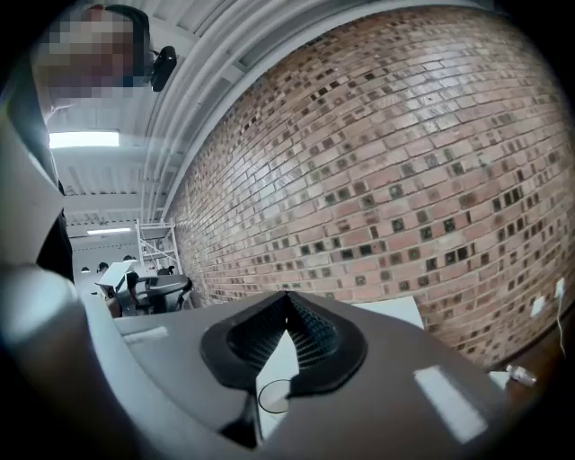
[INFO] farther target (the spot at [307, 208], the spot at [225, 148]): The spot at [225, 148]
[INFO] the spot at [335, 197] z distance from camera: 54 cm
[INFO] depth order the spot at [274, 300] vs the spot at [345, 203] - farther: The spot at [345, 203]
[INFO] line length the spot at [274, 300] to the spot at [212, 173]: 132 cm
